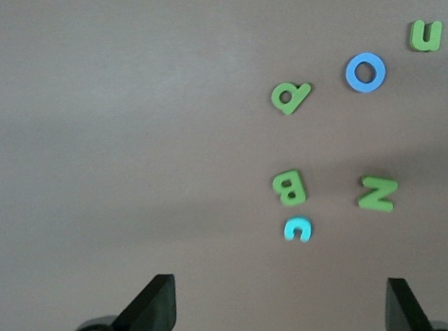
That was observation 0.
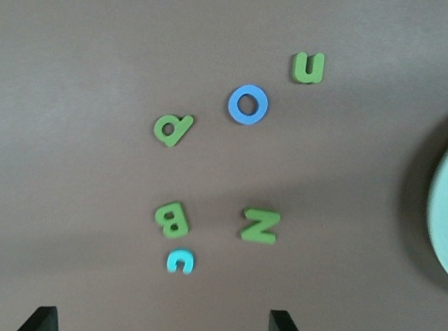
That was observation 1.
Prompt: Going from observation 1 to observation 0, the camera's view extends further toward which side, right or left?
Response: Left

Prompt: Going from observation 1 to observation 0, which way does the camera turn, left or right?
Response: Left

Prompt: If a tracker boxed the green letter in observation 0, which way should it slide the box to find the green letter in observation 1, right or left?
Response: Left

